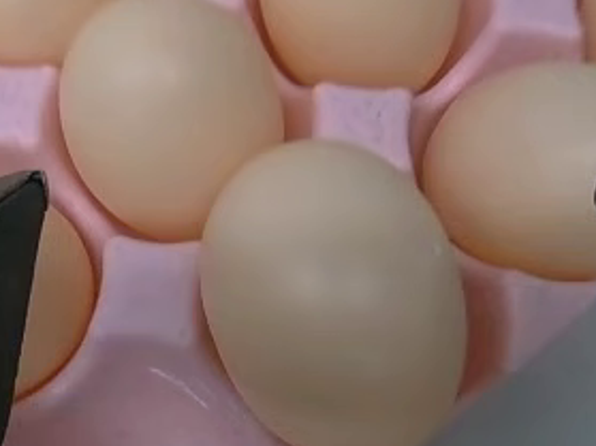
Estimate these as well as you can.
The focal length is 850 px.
> Depth reading at the point at (67, 227)? Give it in millimetres.
140 mm
> Give the pixel coordinates of an egg.
(330, 306)
